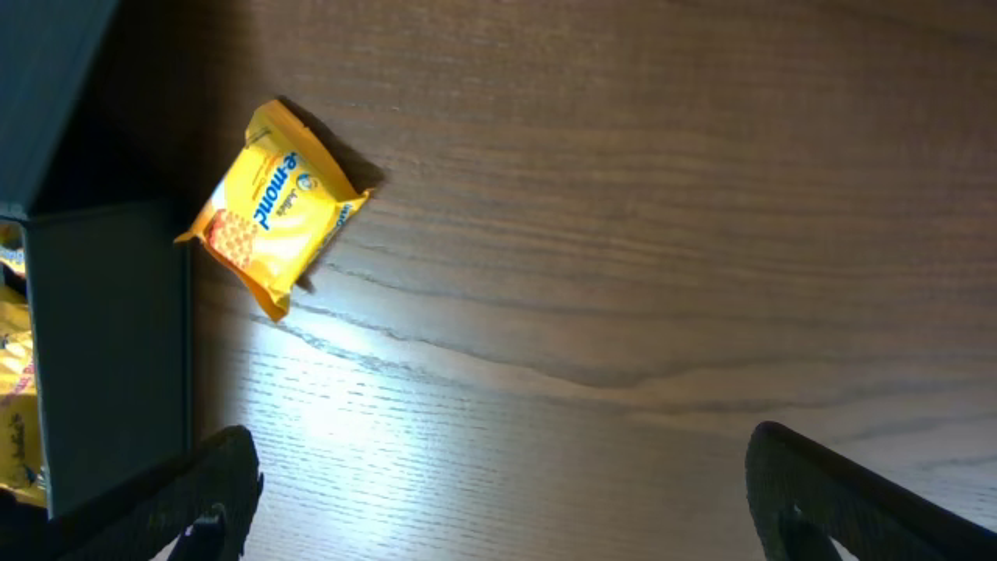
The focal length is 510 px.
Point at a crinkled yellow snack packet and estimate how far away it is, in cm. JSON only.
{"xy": [285, 200], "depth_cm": 21.7}
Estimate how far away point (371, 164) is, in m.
0.235
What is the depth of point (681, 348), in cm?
24.4
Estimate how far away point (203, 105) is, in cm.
23.5
